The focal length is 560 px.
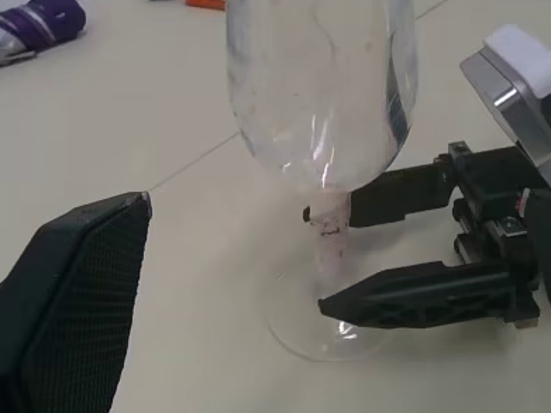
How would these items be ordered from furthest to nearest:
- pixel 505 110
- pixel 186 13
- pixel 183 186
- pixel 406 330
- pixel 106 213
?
1. pixel 186 13
2. pixel 183 186
3. pixel 406 330
4. pixel 505 110
5. pixel 106 213

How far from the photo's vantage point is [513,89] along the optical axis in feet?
0.64

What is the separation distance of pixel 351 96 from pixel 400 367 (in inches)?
5.26

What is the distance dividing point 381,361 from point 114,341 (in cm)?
18.8

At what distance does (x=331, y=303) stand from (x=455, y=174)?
0.10m

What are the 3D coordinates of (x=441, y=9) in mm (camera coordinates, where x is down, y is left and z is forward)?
(-207, -175, 565)

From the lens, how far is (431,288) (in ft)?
0.71

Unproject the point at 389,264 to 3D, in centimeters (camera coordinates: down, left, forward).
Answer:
(3.0, -6.0, 29.6)

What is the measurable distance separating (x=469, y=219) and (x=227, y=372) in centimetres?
13.4

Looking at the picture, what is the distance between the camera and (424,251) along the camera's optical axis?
30.0 centimetres

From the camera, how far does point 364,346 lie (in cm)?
26.1

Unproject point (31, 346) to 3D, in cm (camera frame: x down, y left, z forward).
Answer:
(1.5, 2.6, 6.2)

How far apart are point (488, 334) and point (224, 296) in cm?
12.9

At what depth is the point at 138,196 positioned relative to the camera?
100mm

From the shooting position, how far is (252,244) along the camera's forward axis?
31.9 cm

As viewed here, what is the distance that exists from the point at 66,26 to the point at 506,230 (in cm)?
50.1

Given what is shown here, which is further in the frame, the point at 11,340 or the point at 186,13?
the point at 186,13

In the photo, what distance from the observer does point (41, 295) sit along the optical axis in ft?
0.22

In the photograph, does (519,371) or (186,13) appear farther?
(186,13)

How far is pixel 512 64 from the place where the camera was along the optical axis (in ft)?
0.65

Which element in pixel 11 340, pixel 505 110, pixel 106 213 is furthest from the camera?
pixel 505 110

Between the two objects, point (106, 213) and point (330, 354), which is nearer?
point (106, 213)

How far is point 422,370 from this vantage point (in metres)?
0.25
